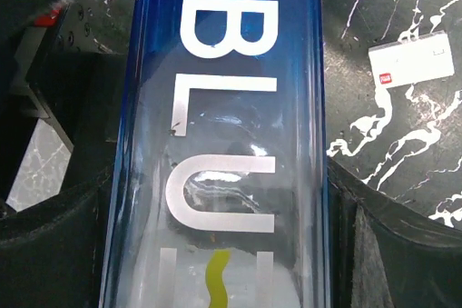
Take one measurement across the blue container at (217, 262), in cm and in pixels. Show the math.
Physical size ≈ 5.6 cm
Edge pixels: (123, 111), (322, 111)
Size in pixels = 322 - 123 = 199 px
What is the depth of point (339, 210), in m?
0.101
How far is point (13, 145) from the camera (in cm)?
14.8
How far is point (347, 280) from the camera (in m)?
0.096
